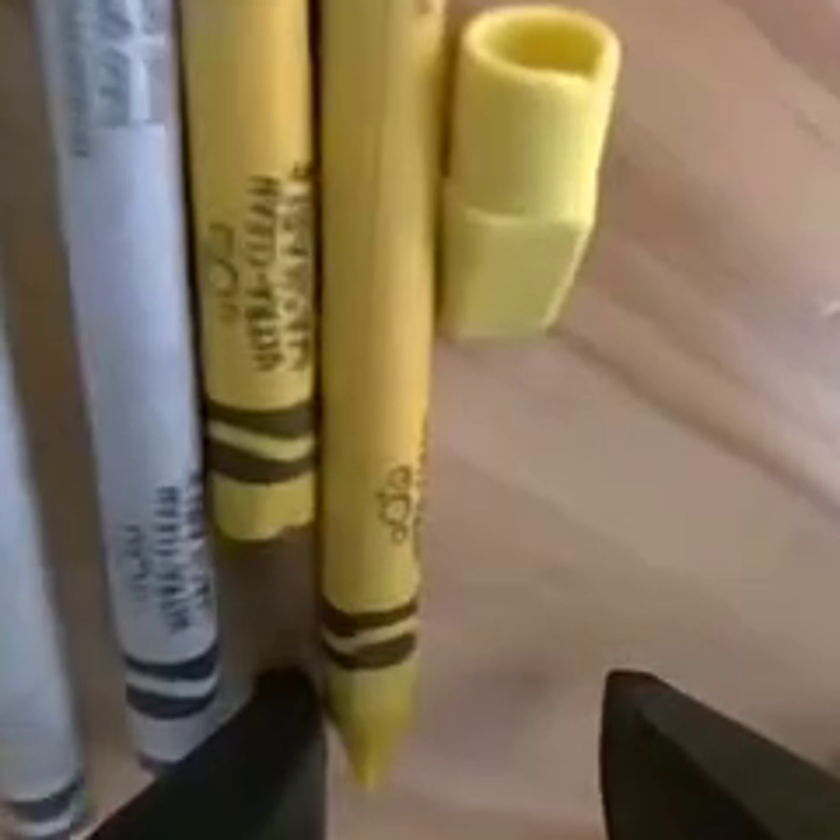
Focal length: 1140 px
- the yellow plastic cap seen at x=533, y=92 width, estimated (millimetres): 11
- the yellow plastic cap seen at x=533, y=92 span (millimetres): 25
